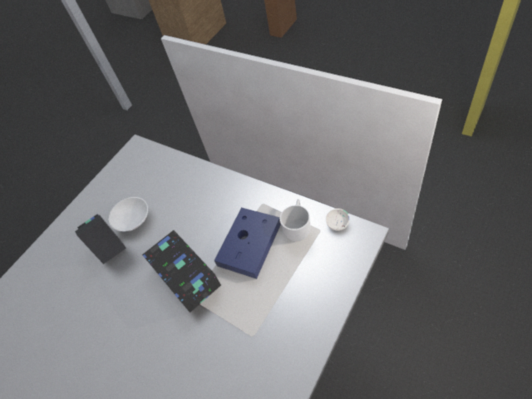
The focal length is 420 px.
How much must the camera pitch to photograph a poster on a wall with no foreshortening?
Approximately 53°.
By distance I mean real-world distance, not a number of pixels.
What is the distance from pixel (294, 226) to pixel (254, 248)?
Approximately 0.14 m.
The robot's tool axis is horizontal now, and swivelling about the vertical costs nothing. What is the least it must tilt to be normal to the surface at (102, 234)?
Approximately 13°.
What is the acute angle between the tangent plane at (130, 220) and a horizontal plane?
Approximately 0°.
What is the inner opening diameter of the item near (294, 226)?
Approximately 0.08 m.
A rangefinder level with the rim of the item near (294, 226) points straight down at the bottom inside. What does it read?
Approximately 0.06 m.
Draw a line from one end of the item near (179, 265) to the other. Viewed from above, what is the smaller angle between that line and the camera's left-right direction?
Approximately 48°.
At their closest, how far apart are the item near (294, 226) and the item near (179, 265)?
Approximately 0.22 m.
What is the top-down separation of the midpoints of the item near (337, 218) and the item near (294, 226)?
Approximately 0.12 m.
